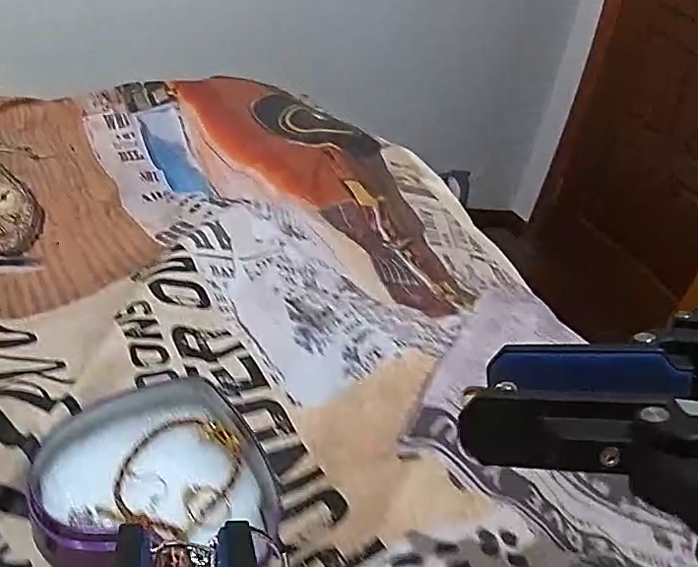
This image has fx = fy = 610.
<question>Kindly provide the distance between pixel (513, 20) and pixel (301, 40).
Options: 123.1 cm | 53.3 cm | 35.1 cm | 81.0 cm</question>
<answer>81.0 cm</answer>
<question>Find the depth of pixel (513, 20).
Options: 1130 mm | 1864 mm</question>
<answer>1864 mm</answer>
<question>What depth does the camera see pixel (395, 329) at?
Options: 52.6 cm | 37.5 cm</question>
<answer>37.5 cm</answer>
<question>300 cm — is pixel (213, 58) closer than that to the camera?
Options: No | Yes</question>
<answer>Yes</answer>
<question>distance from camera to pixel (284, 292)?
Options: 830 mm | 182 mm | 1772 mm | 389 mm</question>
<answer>389 mm</answer>
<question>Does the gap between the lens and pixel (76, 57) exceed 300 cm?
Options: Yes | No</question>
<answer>No</answer>
